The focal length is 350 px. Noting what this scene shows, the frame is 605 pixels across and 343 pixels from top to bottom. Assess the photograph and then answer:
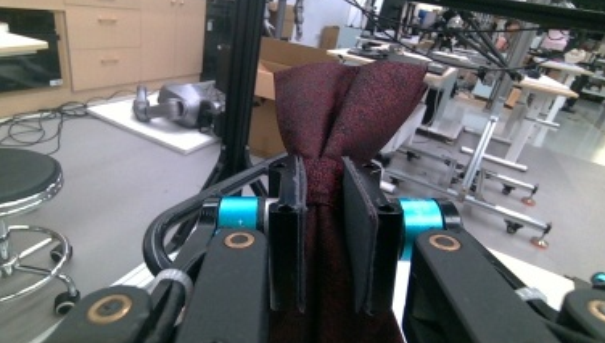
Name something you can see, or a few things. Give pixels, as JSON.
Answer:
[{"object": "cloth", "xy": [349, 99]}]

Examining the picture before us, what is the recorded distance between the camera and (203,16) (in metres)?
3.02

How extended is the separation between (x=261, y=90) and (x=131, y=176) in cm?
80.9

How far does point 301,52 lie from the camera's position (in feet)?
7.04

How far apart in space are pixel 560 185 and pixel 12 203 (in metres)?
3.13

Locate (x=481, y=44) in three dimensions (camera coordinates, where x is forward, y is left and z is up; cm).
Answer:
(176.3, -89.1, 63.4)

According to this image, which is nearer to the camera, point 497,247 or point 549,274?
point 549,274

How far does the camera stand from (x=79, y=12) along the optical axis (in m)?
2.09

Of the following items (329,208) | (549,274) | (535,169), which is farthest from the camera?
(535,169)

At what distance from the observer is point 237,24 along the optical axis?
1.16 meters

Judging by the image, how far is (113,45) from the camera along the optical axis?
7.770 ft

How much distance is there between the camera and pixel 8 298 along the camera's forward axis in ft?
2.70

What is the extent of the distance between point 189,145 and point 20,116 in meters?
1.05

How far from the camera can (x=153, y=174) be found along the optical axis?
5.591ft

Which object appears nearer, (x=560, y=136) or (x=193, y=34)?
(x=193, y=34)

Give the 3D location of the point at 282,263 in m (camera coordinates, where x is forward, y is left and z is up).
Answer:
(0.080, 0.005, -0.021)

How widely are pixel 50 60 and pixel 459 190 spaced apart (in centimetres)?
256.5

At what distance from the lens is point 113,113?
87.69 inches
